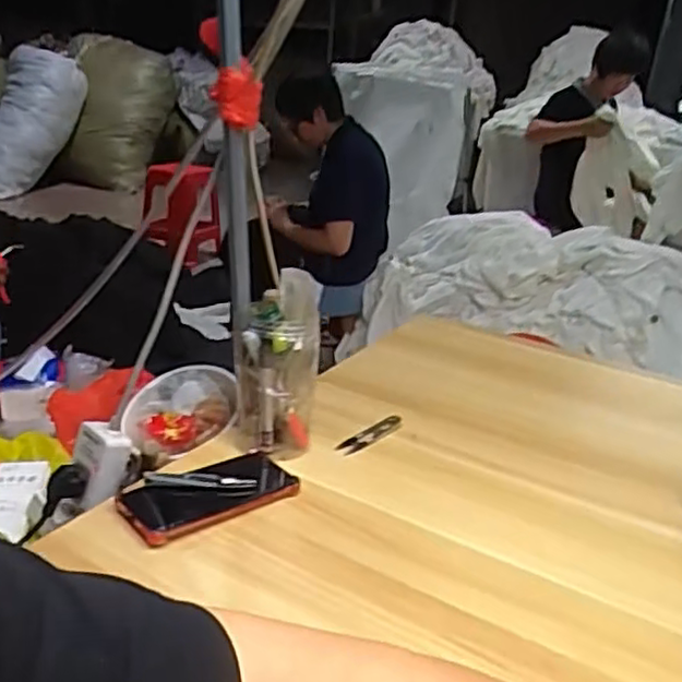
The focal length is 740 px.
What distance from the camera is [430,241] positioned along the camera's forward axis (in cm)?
261.9

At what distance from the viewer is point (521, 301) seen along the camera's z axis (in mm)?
2272

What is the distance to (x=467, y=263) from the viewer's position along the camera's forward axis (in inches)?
98.15

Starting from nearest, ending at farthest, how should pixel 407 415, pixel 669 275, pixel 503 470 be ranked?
pixel 503 470, pixel 407 415, pixel 669 275

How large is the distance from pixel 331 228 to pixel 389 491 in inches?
65.60

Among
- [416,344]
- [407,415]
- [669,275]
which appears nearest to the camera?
[407,415]

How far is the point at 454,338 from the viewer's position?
1088 millimetres

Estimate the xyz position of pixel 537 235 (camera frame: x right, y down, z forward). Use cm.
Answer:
(60.6, -32.7, 236.1)

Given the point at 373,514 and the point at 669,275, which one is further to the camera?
the point at 669,275

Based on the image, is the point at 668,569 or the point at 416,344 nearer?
the point at 668,569

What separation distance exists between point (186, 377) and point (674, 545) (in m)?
0.554

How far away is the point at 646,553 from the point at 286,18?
58.1cm

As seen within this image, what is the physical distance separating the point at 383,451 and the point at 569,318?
1.501 meters

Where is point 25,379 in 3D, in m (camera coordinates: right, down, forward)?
(-0.490, 0.060, 1.109)

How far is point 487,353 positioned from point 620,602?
1.603 feet

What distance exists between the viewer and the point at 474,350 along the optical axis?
1.060 meters

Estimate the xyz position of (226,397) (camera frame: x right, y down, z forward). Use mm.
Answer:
(-137, 68, 871)

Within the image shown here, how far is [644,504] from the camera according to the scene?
75.2 centimetres

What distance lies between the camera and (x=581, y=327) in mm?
2148

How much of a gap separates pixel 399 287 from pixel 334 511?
196.8 cm

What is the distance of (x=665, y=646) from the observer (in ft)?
1.835

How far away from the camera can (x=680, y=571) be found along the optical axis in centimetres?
65.6

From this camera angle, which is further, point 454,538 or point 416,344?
point 416,344
